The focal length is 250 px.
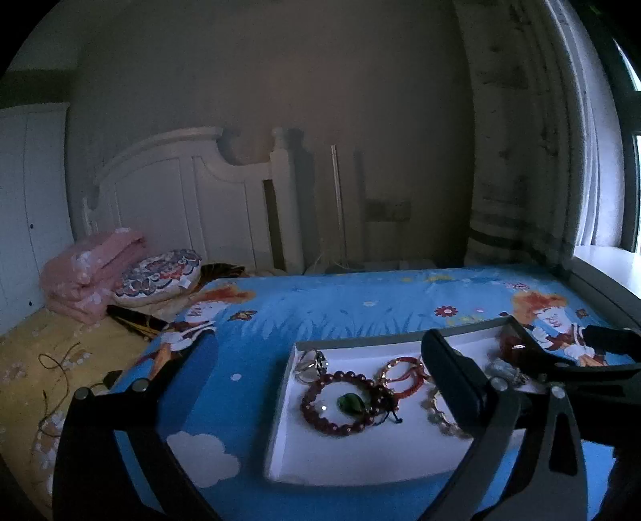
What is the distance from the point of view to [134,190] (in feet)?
3.185

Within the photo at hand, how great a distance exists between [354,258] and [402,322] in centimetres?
66.0

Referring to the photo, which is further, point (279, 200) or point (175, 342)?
point (279, 200)

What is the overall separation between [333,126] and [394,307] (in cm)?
75.0

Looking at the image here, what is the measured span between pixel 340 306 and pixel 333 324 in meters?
0.052

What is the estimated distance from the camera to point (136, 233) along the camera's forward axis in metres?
0.999

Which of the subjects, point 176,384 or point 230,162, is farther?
point 230,162

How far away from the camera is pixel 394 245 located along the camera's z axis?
3.147 feet

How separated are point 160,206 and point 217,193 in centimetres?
34.1

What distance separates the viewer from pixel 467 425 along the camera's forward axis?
5.8cm

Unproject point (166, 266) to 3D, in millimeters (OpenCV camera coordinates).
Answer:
(-511, 10, 712)

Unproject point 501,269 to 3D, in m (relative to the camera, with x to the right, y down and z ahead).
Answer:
(0.419, 0.014, 0.458)

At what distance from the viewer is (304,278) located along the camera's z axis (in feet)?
1.688

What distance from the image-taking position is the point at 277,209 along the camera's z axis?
36.69 inches

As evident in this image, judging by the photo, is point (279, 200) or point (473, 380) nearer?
point (473, 380)

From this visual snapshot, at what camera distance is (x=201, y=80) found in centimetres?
80.2

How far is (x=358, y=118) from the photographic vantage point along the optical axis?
2.675 ft

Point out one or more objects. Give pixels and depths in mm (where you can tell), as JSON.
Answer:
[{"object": "white headboard", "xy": [180, 200], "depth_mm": 972}, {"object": "green pendant", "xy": [349, 402], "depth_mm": 215}, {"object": "cord", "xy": [56, 369]}, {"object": "window sill", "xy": [609, 273]}, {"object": "silver brooch", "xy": [312, 362], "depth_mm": 256}]
